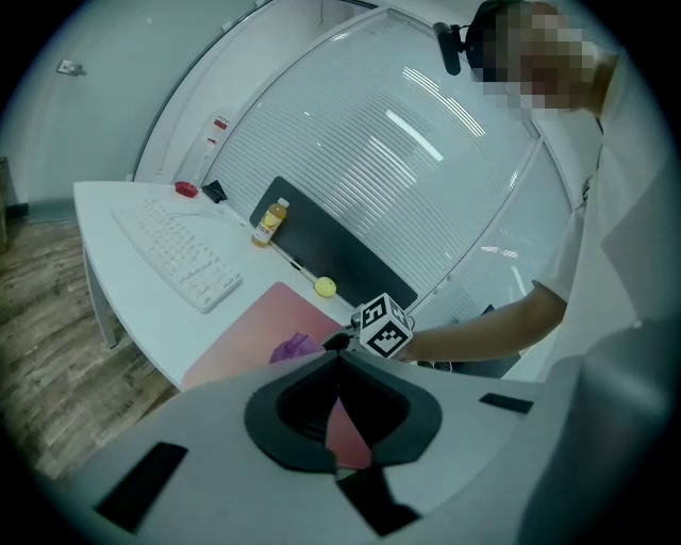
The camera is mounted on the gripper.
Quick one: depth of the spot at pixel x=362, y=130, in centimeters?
53.1
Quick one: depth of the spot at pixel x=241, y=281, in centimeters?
37.5
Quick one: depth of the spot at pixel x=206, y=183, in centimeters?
61.5
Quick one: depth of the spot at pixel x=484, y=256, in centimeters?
63.5
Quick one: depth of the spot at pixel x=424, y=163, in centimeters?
55.1
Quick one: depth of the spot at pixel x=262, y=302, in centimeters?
37.1
